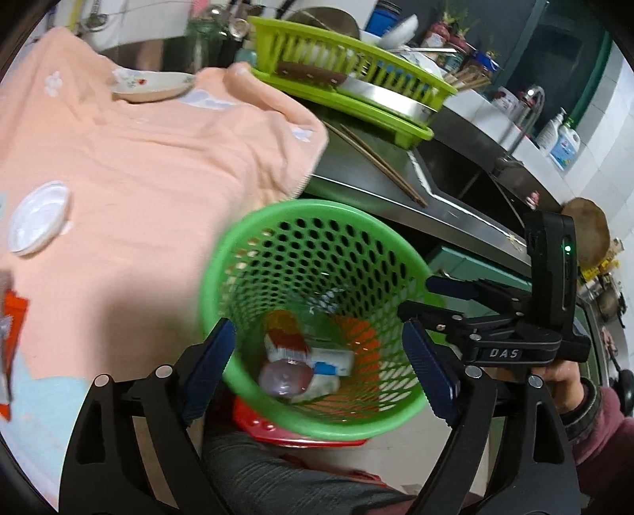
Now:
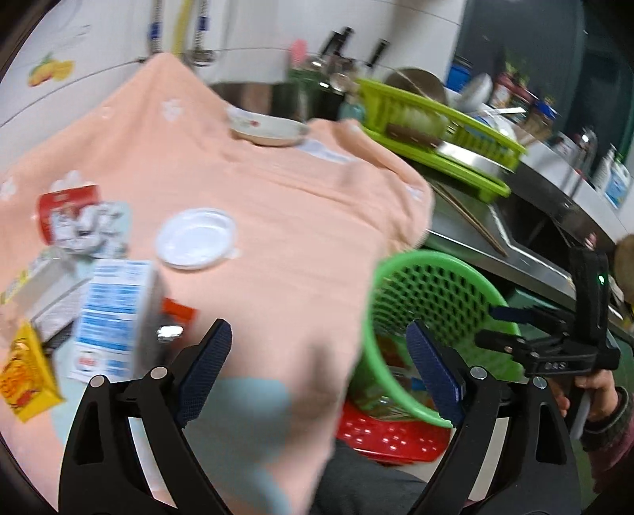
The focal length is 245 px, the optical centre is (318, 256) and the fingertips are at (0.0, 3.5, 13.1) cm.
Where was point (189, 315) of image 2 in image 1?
[24, 307]
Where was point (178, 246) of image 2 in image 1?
[26, 229]
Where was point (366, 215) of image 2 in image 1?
[219, 161]
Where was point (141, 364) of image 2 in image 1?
out of view
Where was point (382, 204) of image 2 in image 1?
[249, 146]
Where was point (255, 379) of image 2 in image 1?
[66, 377]
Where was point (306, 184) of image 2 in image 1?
[160, 135]
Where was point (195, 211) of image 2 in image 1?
[44, 187]
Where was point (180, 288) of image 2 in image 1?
[20, 277]
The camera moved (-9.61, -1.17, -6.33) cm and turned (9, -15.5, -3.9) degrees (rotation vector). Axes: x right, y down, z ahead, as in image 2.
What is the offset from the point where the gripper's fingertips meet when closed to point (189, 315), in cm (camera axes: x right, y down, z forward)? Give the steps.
Match in image 1: (24, 307)
Lens distortion: too large to triangulate
Depth ≈ 18.8 cm
Right of the camera ≈ -11.3 cm
Down from the camera ≈ 5.2 cm
Offset = (right, down, depth) - fingertips = (-11.3, 5.2, 18.8) - (0.0, 3.5, 13.1) = (-11.3, 1.7, 5.7) cm
Between the fingers? no
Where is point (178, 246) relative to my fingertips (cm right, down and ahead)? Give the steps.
Match in image 1: (26, 229)
Lens distortion: too large to triangulate
Depth ≈ 23.6 cm
Right of the camera ≈ -15.3 cm
Down from the camera ≈ -1.1 cm
Offset = (right, down, depth) - fingertips = (-15.3, -1.1, 23.6) - (0.0, 3.5, 13.1) = (-15.3, -4.6, 10.5) cm
Between the fingers? no
